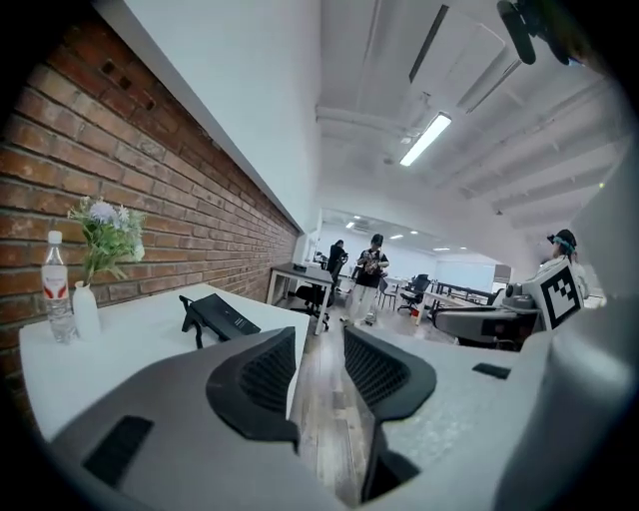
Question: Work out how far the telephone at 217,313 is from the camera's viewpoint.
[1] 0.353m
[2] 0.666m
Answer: [1] 0.353m

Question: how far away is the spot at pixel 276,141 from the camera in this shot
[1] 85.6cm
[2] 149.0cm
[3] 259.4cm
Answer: [1] 85.6cm

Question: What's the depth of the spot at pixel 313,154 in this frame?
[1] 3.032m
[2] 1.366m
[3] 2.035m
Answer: [3] 2.035m

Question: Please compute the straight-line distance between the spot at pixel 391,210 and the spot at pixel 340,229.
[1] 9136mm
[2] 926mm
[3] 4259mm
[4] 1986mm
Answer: [4] 1986mm

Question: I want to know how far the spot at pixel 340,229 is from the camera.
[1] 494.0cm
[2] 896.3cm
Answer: [1] 494.0cm

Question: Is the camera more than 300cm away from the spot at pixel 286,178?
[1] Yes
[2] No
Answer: [2] No

